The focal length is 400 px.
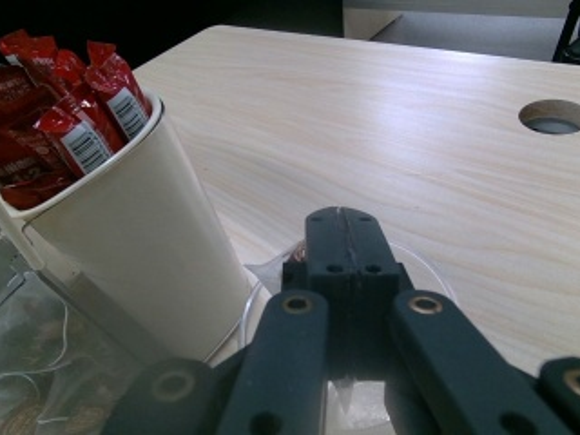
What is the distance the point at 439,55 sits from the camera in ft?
1.36

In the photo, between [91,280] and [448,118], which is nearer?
[91,280]

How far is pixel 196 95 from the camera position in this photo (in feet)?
1.60

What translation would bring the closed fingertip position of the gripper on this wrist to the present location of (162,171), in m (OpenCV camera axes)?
(-0.065, -0.025, 0.050)

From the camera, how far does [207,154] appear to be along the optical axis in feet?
1.27

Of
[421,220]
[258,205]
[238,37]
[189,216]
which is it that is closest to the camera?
[189,216]

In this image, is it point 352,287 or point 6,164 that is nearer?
point 352,287

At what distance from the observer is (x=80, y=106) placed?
0.14 metres

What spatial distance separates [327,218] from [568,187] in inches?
8.97

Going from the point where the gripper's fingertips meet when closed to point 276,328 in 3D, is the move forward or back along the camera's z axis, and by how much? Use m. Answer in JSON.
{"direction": "back", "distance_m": 0.047}

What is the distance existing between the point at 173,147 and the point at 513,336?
0.19m

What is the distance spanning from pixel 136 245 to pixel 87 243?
19 millimetres

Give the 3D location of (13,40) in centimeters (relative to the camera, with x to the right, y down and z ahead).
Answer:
(-14.5, -9.3, 21.1)

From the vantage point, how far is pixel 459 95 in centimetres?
35.6

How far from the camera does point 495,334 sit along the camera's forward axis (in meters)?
0.20

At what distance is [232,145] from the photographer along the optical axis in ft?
1.27

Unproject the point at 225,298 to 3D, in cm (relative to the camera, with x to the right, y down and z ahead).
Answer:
(-3.6, 4.5, 22.2)

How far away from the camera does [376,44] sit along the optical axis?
1.541 feet

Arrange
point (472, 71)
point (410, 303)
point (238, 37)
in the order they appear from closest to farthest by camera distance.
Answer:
1. point (410, 303)
2. point (472, 71)
3. point (238, 37)

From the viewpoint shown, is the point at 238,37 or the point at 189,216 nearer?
the point at 189,216

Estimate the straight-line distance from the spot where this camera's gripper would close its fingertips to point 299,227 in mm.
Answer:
177

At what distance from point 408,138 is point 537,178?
0.10 meters

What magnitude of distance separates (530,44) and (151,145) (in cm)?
175.1

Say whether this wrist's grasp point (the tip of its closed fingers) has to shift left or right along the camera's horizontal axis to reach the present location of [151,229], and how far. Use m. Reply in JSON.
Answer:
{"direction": "left", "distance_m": 0.070}

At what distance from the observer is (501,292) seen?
21.6 centimetres

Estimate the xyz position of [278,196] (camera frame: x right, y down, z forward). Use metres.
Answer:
(-0.009, -0.017, 0.318)

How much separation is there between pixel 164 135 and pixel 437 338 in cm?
13.5
